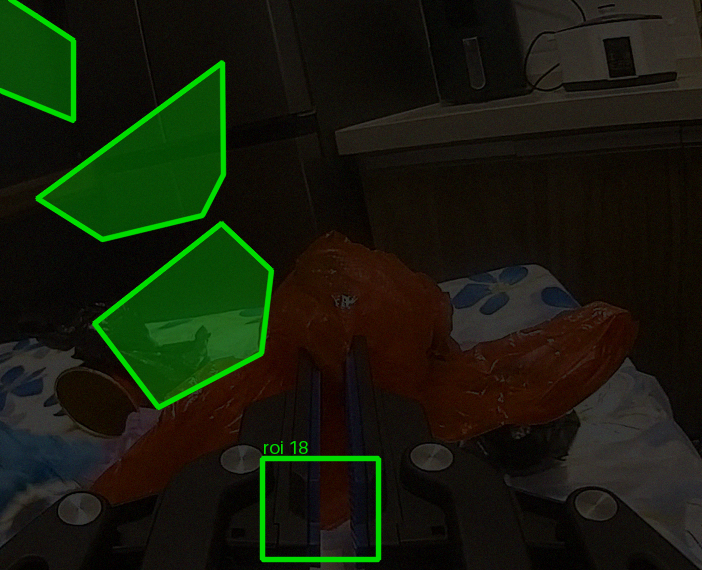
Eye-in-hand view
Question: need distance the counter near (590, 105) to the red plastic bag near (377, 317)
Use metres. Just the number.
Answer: 0.760

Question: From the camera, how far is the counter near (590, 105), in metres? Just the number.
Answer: 0.740

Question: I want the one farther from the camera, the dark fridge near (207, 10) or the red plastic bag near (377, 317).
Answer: dark fridge

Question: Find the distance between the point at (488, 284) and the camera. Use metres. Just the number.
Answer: 0.558

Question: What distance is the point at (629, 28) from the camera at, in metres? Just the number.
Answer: 0.853

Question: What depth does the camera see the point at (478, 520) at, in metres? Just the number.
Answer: 0.070

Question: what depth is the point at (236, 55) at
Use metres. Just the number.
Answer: 0.903

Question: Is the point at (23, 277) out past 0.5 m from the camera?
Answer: yes

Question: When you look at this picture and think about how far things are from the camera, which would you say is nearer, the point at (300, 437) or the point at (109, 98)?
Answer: point at (300, 437)

